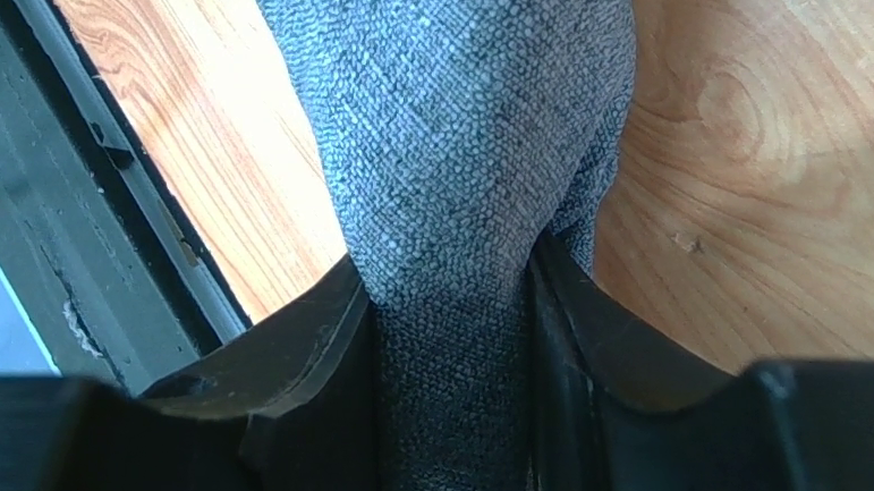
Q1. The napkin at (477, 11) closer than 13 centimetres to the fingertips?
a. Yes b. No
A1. a.

